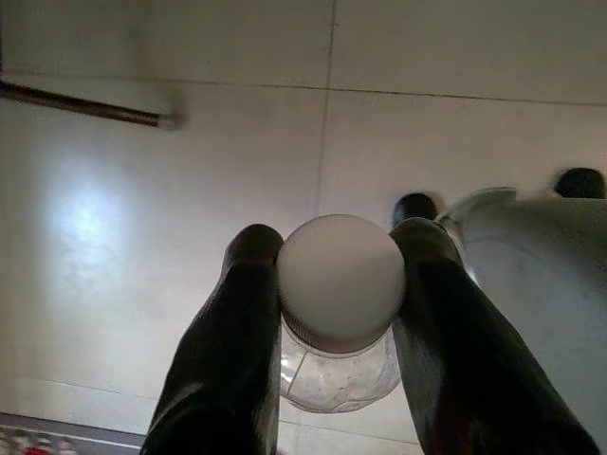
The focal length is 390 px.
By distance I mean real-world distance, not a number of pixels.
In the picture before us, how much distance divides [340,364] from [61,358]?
90.0 centimetres

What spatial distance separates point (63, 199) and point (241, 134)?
1.233 feet

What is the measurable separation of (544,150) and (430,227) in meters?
0.577

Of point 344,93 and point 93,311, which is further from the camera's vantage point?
point 93,311

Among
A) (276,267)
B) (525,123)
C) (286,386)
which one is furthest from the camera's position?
(525,123)

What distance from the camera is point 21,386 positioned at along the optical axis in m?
0.832

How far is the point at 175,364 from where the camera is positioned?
0.063 meters

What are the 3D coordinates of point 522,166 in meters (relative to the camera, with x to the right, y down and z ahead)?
(0.325, -0.087, 0.566)

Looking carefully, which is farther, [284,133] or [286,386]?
[284,133]

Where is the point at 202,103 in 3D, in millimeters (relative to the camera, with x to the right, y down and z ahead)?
(-169, -200, 629)

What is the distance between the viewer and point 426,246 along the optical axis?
3.31 inches

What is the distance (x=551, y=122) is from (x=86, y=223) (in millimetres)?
799

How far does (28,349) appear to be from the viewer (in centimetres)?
80.9

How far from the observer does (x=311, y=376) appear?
0.346 ft

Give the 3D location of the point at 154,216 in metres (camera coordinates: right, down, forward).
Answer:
(-0.270, -0.014, 0.684)

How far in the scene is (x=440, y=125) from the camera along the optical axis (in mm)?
577

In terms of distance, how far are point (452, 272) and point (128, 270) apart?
739mm

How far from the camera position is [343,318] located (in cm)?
7.7

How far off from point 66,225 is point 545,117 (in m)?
0.837

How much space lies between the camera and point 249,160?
634 mm

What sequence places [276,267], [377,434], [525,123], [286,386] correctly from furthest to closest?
[377,434], [525,123], [286,386], [276,267]

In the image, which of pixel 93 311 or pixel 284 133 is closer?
pixel 284 133

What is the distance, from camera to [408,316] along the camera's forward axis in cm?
7.7
